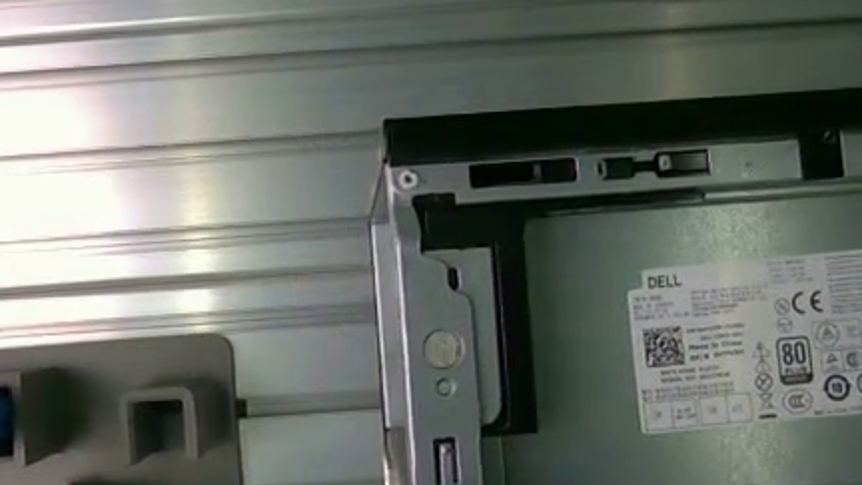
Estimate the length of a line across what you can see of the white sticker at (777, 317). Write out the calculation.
Physical span ≈ 4.1 cm
Edge pixels: (772, 260), (787, 419)
Apparent span = √((787 − 772)² + (419 − 260)²) = 160 px
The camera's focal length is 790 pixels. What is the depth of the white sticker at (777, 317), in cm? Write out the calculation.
Depth = focal length × physical span / apparent span = 790 × 4.1 / 160 = 20.2 cm
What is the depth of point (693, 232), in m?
0.20
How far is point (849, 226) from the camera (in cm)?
20.6
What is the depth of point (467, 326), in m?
0.19
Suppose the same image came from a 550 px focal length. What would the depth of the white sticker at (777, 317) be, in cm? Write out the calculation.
Depth = focal length × physical span / apparent span = 550 × 4.1 / 160 = 14.1 cm
